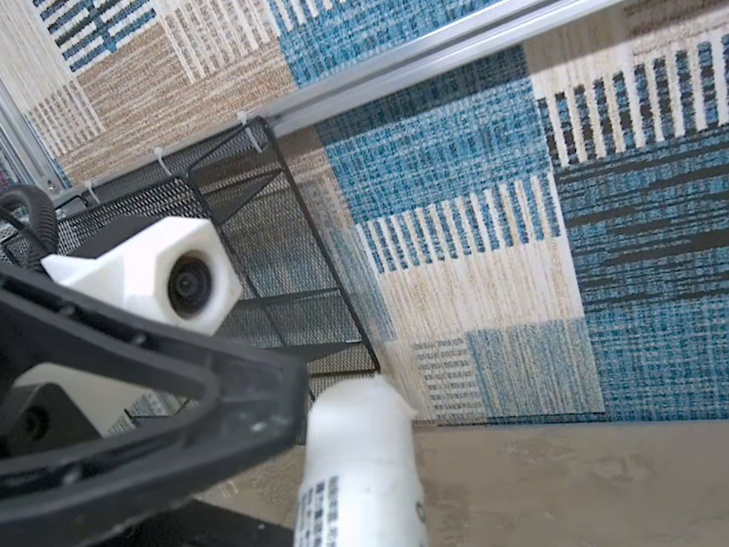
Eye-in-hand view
**Question:** Guess how far the point at <716, 36> is from the lens. No need to be exact.
**Answer:** 402 millimeters.

**Question:** Tell me how far it is between the point at <241, 240> and the point at <17, 110>. No need to be exact.
**Answer:** 342 millimeters.

**Question:** For this image, determine the depth of the point at <241, 240>. No need to be exact.
**Answer:** 668 millimeters.

